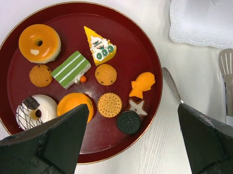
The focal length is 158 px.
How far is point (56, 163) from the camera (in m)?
0.088
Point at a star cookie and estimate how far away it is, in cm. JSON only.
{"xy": [137, 107], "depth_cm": 30.6}
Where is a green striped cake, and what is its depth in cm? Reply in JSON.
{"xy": [71, 69], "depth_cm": 27.8}
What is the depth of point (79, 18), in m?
0.316
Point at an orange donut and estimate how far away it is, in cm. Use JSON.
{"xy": [39, 42], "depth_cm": 28.1}
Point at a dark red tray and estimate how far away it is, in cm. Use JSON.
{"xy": [149, 58], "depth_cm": 33.1}
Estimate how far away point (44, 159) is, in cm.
7.6
